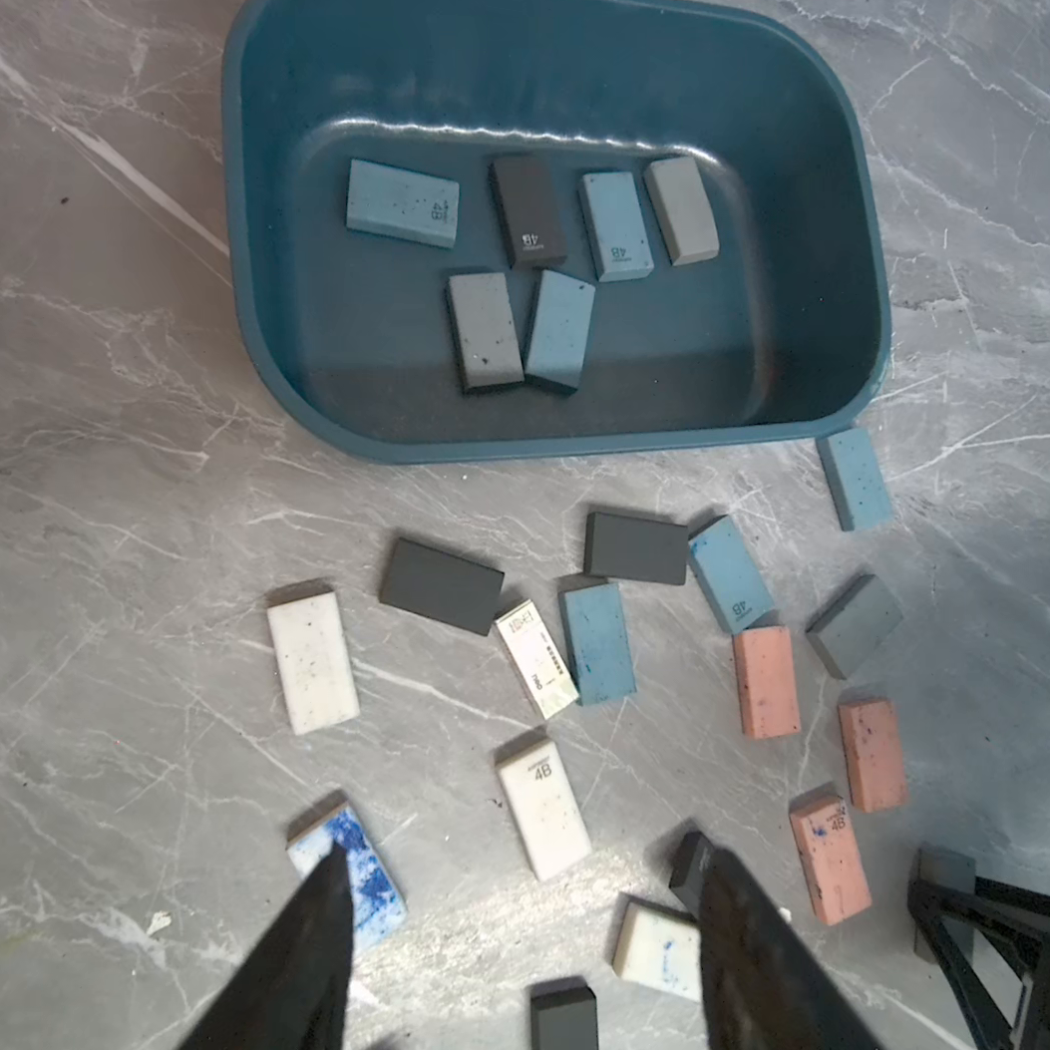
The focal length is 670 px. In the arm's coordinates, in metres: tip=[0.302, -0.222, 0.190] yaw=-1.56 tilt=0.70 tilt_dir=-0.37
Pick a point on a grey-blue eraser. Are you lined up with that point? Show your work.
Grey-blue eraser: at (563, 305)
Spot straight below the gripper: (399, 729)
Offset right in the picture ≈ 0.063 m
Offset up in the picture ≈ 0.163 m
Picture right, in the arm's axes = (cos(yaw), sin(yaw)) = (cos(-1.56), sin(-1.56)) = (0.011, -1.000)
Picture up, in the arm's axes = (-sin(yaw), cos(yaw)) = (1.000, 0.011)
Move = offset right × picture right + offset up × picture up = 0.063 × (0.011, -1.000) + 0.163 × (1.000, 0.011) = (0.164, -0.061) m
Target = tip + move = (0.302, -0.222) + (0.164, -0.061) = (0.466, -0.283) m
Distance to move = √(0.164² + (-0.061)²) = 0.175 m
Lined up (within 0.02 m)? 0.175 ≥ 0.02, so no
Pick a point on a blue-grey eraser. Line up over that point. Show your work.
Blue-grey eraser: at (404, 205)
Spot straight below the gripper: (399, 729)
Offset right in the picture ≈ -0.006 m
Offset up in the picture ≈ 0.196 m
Picture right, in the arm's axes = (cos(yaw), sin(yaw)) = (cos(-1.56), sin(-1.56)) = (0.011, -1.000)
Picture up, in the arm's axes = (-sin(yaw), cos(yaw)) = (1.000, 0.011)
Move = offset right × picture right + offset up × picture up = -0.006 × (0.011, -1.000) + 0.196 × (1.000, 0.011) = (0.196, 0.008) m
Target = tip + move = (0.302, -0.222) + (0.196, 0.008) = (0.498, -0.214) m
Distance to move = √(0.196² + 0.008²) = 0.196 m
Already lined up (within 0.02 m)? 0.196 ≥ 0.02, so no
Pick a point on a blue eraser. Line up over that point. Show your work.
Blue eraser: at (723, 562)
Spot straight below the gripper: (399, 729)
Offset right in the picture ≈ 0.139 m
Offset up in the picture ≈ 0.063 m
Picture right, in the arm's axes = (cos(yaw), sin(yaw)) = (cos(-1.56), sin(-1.56)) = (0.011, -1.000)
Picture up, in the arm's axes = (-sin(yaw), cos(yaw)) = (1.000, 0.011)
Move = offset right × picture right + offset up × picture up = 0.139 × (0.011, -1.000) + 0.063 × (1.000, 0.011) = (0.065, -0.138) m
Target = tip + move = (0.302, -0.222) + (0.065, -0.138) = (0.367, -0.360) m
Distance to move = √(0.065² + (-0.138)²) = 0.153 m
Already lined up (within 0.02 m)? 0.153 ≥ 0.02, so no
